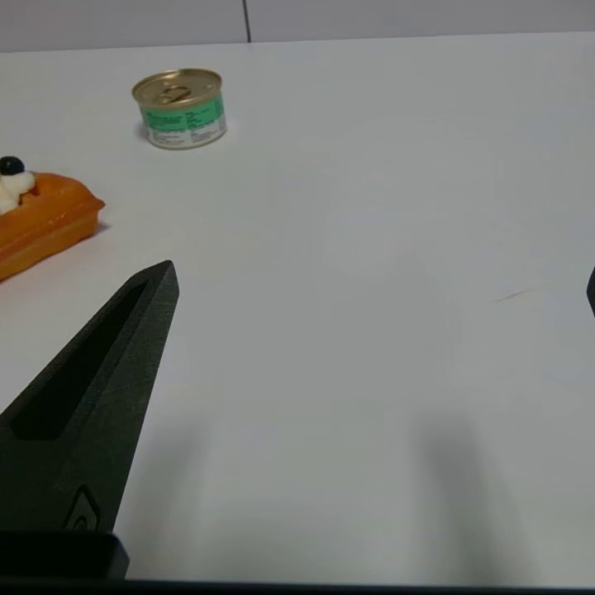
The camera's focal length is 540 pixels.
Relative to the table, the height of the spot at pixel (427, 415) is 0.0 in.
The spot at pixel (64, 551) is 5.1 in above the table.
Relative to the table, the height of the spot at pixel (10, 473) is 5.0 in.
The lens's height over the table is 7.4 in.
